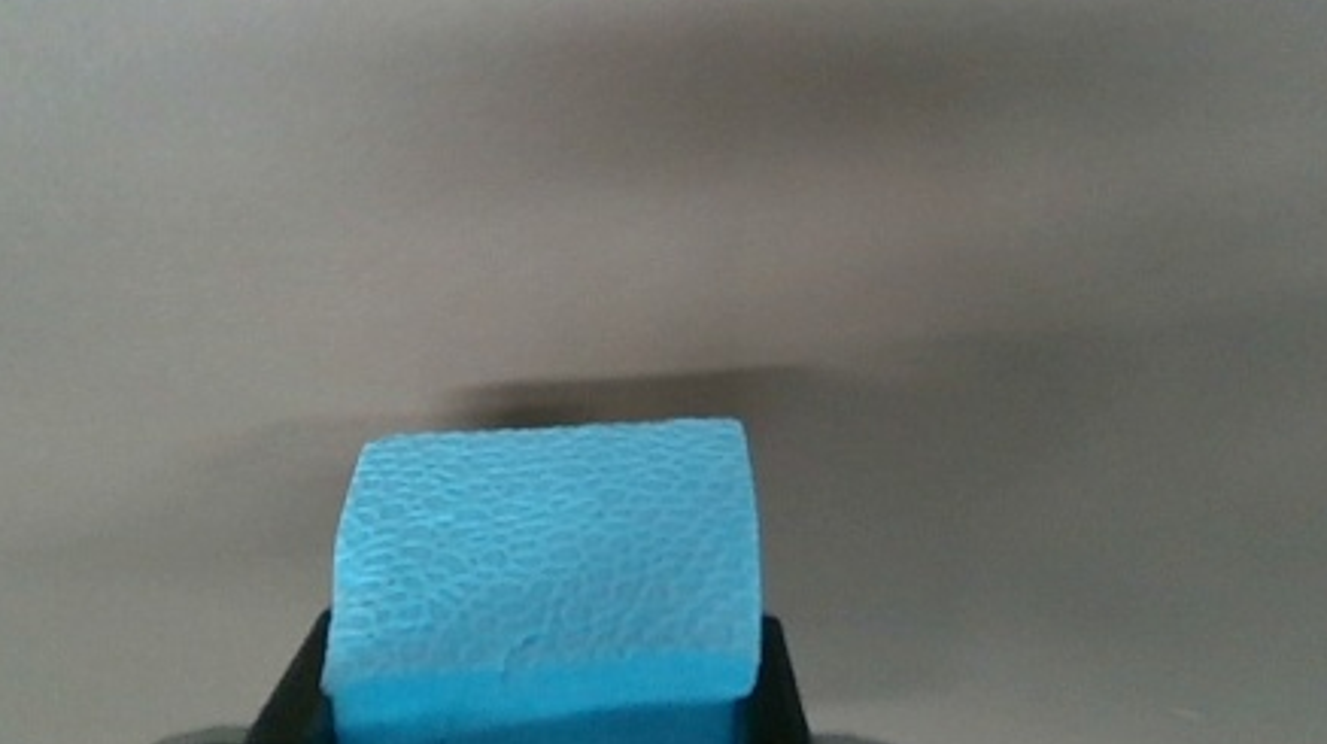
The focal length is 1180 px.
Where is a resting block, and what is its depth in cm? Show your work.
Position in the image: (542, 669)
Edges: (332, 696), (739, 696)
Size in pixels = 739 - 332 = 407 px
True size ≈ 4.8 cm
Depth = focal length · true size / size in pixels = 1180 · 4.8 / 407 = 13.9 cm
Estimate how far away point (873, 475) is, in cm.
23.1
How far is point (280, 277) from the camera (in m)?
0.219
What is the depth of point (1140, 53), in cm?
20.6
